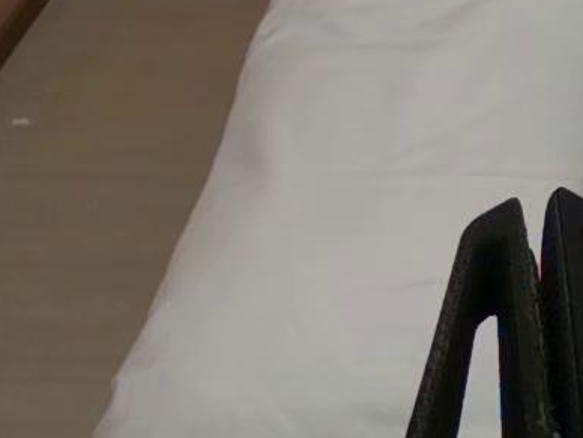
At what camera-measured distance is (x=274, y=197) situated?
20.98 inches

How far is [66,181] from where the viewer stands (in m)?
1.53

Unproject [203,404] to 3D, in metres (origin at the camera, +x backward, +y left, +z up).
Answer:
(-0.454, 0.039, -0.085)

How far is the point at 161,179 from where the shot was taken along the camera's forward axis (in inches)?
58.92

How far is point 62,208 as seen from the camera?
1483 millimetres

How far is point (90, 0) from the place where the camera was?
6.316 feet

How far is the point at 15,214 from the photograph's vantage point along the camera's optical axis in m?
1.49

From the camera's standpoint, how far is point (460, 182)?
1.683 feet

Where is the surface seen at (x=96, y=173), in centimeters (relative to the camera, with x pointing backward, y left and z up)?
(-153.1, 28.4, 6.6)

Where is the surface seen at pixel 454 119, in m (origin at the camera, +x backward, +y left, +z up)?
(-0.557, -0.095, 0.057)

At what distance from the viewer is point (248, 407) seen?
447 millimetres

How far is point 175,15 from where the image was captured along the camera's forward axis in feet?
6.06

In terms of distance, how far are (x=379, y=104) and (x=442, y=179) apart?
82 millimetres
